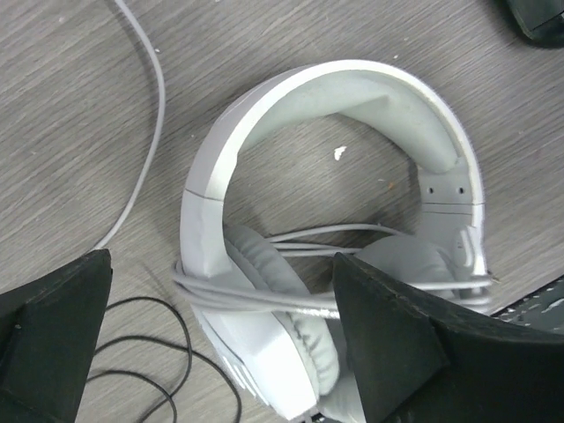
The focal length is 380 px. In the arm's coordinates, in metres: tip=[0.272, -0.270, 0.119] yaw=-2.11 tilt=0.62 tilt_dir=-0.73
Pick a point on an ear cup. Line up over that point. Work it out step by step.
Ear cup: at (256, 257)
Where the gripper would land: (213, 235)
Error right in the image ~ 0.023 m
Error up in the image ~ -0.015 m
Image right, in the arm's axes = (cos(yaw), sin(yaw)) = (cos(-2.11), sin(-2.11)) = (-0.513, -0.858)
Image up, in the arm's axes = (-sin(yaw), cos(yaw)) = (0.858, -0.513)
Move = error right * image right + error up * image up = 0.023 * (-0.513, -0.858) + (-0.015) * (0.858, -0.513) = (-0.025, -0.012) m
Goal = tip + move = (0.272, -0.270) + (-0.025, -0.012) = (0.247, -0.282) m
Distance to move = sqrt((-0.025)**2 + (-0.012)**2) = 0.028 m
Lined up already (within 0.02 m)? 0.028 >= 0.02, so no
